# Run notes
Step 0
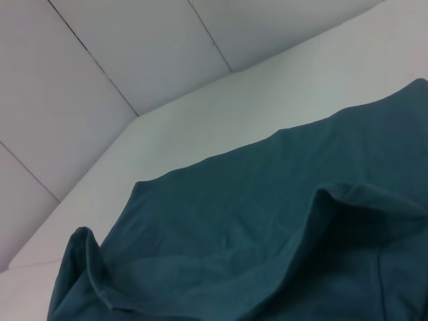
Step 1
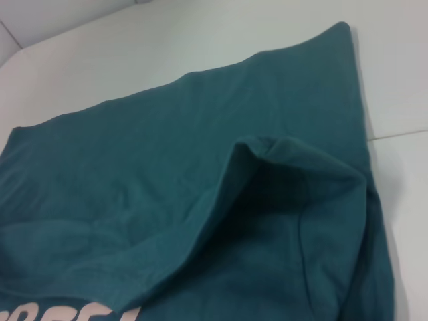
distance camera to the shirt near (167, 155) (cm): 44.6
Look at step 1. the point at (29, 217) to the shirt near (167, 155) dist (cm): 17.6
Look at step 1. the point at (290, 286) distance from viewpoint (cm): 26.4
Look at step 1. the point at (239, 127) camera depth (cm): 43.0
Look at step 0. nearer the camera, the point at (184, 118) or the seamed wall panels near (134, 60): point at (184, 118)
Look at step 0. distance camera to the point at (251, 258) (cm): 44.0
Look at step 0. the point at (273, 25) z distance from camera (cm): 95.1
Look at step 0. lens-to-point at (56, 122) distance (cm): 111.3
